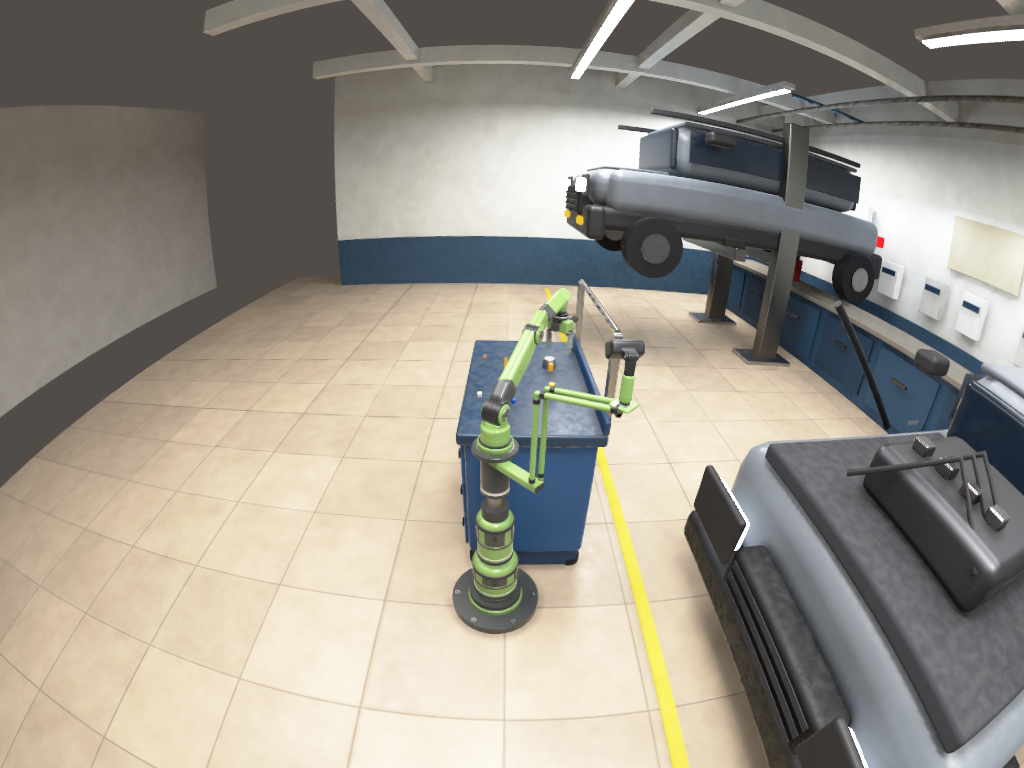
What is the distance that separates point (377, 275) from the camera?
7.848 metres

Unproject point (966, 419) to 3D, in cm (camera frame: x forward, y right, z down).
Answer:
(133.2, 233.4, 18.2)

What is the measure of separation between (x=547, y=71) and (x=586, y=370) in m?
6.752

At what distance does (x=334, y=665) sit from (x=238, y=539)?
1.096 m

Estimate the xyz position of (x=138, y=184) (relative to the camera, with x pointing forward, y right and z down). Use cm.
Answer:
(529.2, -693.8, -370.6)

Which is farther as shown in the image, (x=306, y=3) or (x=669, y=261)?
(x=669, y=261)

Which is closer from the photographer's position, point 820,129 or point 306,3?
point 306,3

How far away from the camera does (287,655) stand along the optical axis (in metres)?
1.533

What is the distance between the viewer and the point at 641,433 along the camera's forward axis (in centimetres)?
337.8

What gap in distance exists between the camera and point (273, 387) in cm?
393.8

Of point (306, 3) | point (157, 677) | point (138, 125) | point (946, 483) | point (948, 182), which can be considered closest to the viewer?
point (946, 483)

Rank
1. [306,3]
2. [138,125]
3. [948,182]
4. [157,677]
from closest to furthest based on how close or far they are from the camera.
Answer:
1. [157,677]
2. [306,3]
3. [948,182]
4. [138,125]

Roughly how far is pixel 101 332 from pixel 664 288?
10.462 metres

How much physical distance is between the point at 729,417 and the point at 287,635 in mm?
3762

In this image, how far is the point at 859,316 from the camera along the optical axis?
3.915m

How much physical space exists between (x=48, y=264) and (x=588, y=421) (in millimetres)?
7740

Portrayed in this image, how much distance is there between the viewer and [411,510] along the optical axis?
2526 mm

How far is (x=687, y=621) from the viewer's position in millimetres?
1794

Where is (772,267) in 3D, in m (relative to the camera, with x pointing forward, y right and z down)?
(4.426, 3.132, -1.401)

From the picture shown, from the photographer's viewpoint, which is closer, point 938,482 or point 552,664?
point 938,482

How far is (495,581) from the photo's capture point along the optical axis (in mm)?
1744

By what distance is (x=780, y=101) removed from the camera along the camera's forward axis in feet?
16.570

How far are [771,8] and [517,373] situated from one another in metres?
4.377
